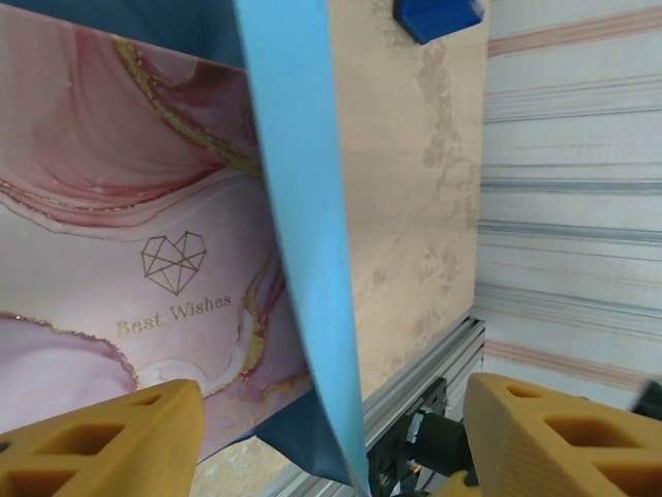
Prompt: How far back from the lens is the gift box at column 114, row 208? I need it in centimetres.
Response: about 11.9 cm

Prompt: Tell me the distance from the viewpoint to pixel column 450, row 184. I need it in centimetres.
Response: about 53.1 cm

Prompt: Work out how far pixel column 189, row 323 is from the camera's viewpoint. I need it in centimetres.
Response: about 14.4 cm

